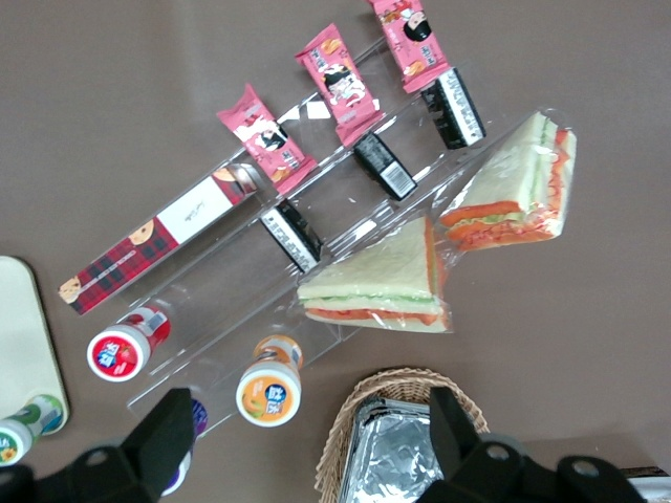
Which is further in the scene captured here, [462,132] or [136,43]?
[136,43]

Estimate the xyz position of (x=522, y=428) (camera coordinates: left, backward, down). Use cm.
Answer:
(-28.2, -61.9, 27.2)

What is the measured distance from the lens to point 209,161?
21.04 inches

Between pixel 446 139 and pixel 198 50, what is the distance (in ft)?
1.091

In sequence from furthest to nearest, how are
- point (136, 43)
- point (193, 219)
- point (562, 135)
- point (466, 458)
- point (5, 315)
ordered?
1. point (5, 315)
2. point (136, 43)
3. point (193, 219)
4. point (562, 135)
5. point (466, 458)

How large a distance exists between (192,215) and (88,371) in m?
0.330

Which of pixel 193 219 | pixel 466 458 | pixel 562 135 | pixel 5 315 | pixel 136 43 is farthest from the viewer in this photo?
pixel 5 315

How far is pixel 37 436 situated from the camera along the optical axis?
0.536m

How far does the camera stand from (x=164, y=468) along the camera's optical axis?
0.115m

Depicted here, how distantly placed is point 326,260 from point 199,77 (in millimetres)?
297

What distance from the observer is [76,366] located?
579 mm

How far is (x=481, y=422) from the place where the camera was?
545mm

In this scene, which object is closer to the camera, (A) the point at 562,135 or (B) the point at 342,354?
(A) the point at 562,135

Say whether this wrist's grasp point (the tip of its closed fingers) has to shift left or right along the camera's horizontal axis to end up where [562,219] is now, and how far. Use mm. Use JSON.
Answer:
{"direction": "right", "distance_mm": 183}

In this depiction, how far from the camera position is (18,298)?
555 mm

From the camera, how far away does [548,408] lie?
614mm

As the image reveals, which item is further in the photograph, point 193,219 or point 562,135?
point 193,219

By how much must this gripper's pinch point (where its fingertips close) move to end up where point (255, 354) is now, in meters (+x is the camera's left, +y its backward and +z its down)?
(0.074, -0.244, 0.048)

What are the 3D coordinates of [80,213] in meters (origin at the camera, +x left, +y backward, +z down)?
(0.351, -0.541, -0.052)

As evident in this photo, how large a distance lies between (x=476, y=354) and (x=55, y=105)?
66.9cm

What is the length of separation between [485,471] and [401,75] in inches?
20.25

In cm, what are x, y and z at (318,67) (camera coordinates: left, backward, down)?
(2.5, -45.5, -20.9)

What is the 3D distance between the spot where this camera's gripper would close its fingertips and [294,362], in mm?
242

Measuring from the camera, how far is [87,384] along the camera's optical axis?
22.99 inches

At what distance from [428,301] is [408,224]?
10.7 centimetres

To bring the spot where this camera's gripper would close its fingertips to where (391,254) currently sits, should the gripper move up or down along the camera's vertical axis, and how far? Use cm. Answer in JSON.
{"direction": "up", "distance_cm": 5.1}

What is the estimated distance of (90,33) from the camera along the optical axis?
0.502 metres
